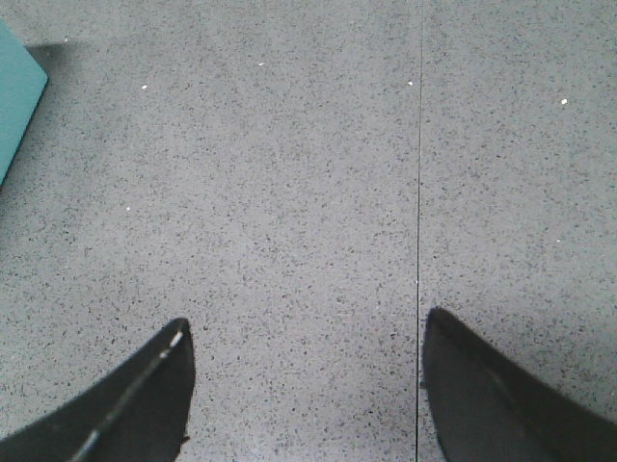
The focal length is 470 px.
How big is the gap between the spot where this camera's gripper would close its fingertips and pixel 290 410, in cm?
23.1

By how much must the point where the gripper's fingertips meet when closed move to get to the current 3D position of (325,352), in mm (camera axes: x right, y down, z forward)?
(11, 62, 220)

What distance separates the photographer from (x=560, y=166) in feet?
1.177

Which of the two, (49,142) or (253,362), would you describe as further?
(49,142)

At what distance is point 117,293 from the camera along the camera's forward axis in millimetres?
394

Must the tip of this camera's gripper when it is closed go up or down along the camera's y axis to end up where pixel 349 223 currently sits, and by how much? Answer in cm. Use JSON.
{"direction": "up", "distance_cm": 2.9}

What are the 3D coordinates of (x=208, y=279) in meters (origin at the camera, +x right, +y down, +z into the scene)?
(-0.078, 0.048, 0.381)

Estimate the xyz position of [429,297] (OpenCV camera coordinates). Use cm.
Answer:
(8.8, 5.5, 33.8)

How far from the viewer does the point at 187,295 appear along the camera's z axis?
1.243 ft

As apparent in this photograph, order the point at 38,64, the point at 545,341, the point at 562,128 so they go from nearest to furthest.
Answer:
the point at 545,341, the point at 562,128, the point at 38,64

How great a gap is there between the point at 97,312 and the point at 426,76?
13.56 inches

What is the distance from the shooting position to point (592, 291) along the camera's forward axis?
0.316 m

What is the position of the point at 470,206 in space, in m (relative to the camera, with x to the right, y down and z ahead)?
(0.125, -0.010, 0.361)

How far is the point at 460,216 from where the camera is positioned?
0.359 meters

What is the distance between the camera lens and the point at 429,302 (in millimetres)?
336

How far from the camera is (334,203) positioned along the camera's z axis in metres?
0.387

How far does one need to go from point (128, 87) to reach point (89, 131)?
6.2cm

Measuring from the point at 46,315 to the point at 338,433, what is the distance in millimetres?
260

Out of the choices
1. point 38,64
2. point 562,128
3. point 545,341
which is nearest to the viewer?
point 545,341

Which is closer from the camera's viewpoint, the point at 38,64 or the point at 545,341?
the point at 545,341

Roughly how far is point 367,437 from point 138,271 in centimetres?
22.3

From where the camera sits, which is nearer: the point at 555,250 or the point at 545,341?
the point at 545,341

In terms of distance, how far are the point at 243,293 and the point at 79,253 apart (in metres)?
0.160

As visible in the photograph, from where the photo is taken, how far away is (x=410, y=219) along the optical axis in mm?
366

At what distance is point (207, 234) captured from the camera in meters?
0.400

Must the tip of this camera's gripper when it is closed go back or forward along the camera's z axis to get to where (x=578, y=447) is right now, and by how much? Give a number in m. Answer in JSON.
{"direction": "back", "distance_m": 0.055}

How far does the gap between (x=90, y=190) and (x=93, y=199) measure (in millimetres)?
12
